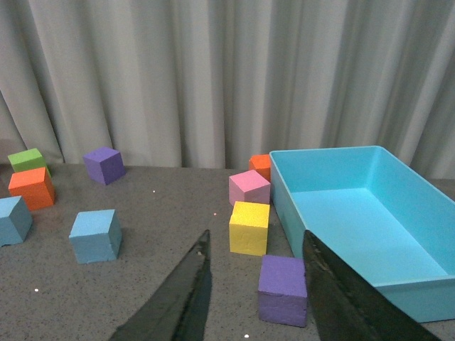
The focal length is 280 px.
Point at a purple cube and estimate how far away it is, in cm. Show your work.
Location: (281, 295)
Opposite edges: (281, 323), (284, 257)
Apparent size = √((284 - 281)² + (323 - 257)²) = 66 px
Real size ≈ 8.0 cm
Distance = focal length × real size / apparent size = 280 × 8.0 / 66 = 33.9 cm
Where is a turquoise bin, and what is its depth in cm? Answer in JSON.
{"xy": [384, 219], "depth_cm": 52.8}
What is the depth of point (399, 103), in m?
0.650
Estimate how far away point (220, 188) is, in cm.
63.0
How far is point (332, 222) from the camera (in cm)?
52.6
